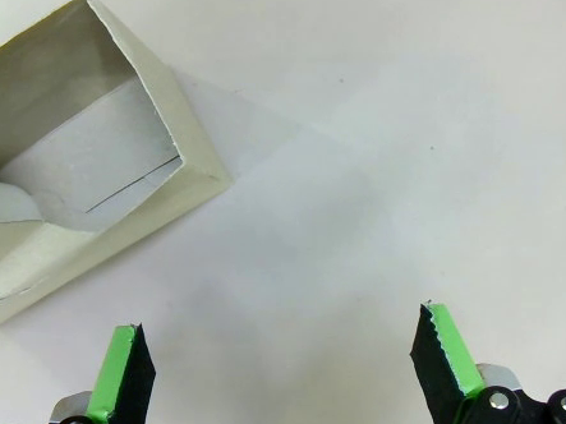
Where along the depth axis is the carrier at (65,155), counting from the camera? I need it in centimeters. Just the number. Answer: 25.3
Which object has the greater depth, the point at (137,419) or the point at (437,107)? Answer: point at (437,107)
Taking depth into account, what's the distance between the carrier at (65,155) and the table at (460,91)? I need it in centimeters. Just the number. Answer: 23.0
Camera-to-table at (460,91) range? I need it in centimeters. Just the number. Answer: 23.7
So how far away from us is the point at (64,326) in this picture? I need it in centimeters. Just the number. Answer: 24.7
Work out how much farther the point at (38,159) lies from the camera than the point at (565,393) does. I need it in centimeters. Just the number. Answer: 16.6
Could you estimate how far the point at (437,211) is from the camera? I need it in centimeters. Just the number. Answer: 23.5
Tell me the distance between the camera and the point at (185,354). I need it in centimeters. Just the number. Answer: 24.0
